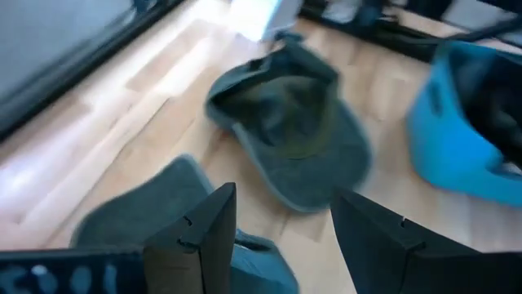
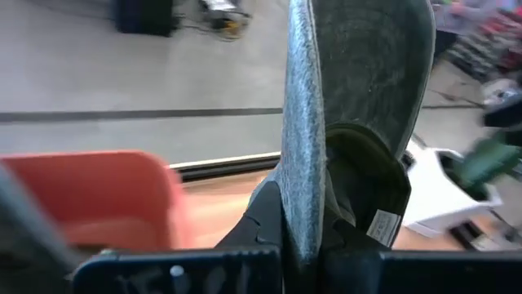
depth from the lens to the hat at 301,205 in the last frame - 2.8 in
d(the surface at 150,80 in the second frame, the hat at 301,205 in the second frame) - 91.8 in
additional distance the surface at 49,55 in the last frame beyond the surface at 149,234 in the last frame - 61.8 in
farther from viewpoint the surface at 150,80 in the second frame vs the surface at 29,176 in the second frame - the surface at 150,80 in the second frame
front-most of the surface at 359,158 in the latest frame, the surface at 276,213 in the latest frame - the surface at 276,213 in the latest frame
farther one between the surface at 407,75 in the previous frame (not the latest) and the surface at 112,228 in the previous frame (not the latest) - the surface at 407,75 in the previous frame (not the latest)
